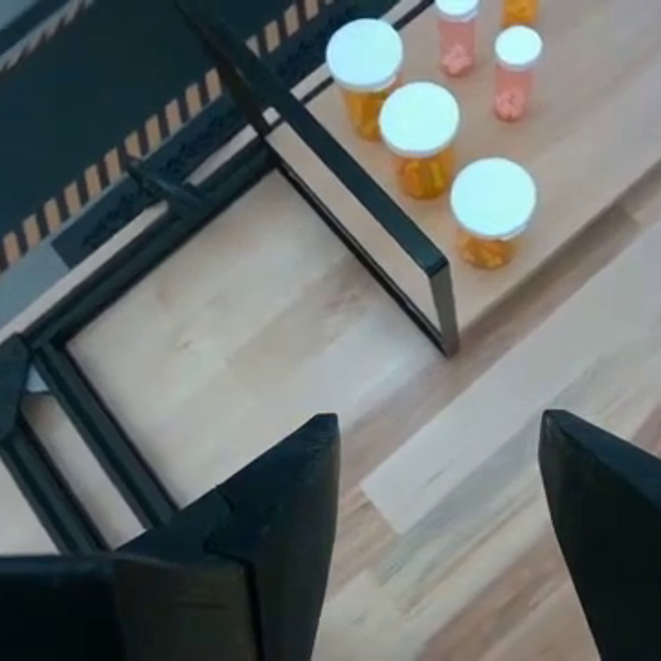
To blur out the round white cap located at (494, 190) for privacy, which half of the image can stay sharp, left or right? left
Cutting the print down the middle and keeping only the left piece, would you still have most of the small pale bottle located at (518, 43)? no
